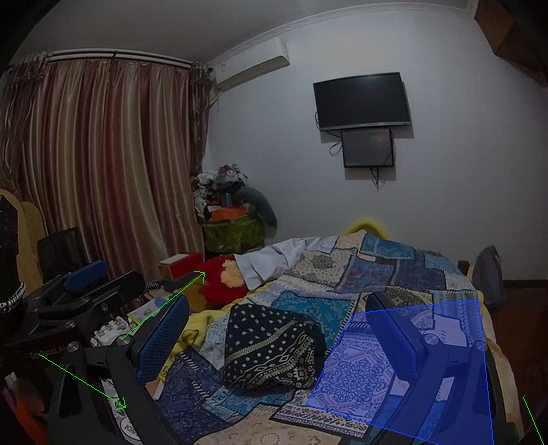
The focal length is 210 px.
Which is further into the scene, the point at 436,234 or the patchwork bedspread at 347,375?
point at 436,234
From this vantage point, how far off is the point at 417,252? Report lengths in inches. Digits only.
31.2
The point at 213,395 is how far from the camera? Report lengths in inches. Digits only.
14.1
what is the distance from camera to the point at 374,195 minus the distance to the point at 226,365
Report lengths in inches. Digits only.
46.0
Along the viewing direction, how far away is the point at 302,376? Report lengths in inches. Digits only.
13.5
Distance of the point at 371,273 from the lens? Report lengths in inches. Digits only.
30.9
